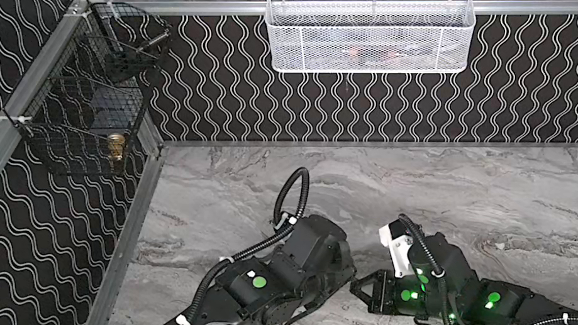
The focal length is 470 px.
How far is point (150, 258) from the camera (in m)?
1.014
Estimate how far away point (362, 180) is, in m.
1.146
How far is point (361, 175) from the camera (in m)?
1.159
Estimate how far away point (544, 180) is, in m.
1.161
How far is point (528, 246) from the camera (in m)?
1.036
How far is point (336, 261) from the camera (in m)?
0.605
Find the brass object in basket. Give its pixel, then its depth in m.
(116, 139), 0.826 m
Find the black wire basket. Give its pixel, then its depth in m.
(83, 110), 0.948 m
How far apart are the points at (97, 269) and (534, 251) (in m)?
0.948
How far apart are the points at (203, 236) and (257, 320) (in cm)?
57.2
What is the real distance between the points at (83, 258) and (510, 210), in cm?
93.6
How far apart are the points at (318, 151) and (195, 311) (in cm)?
76.4
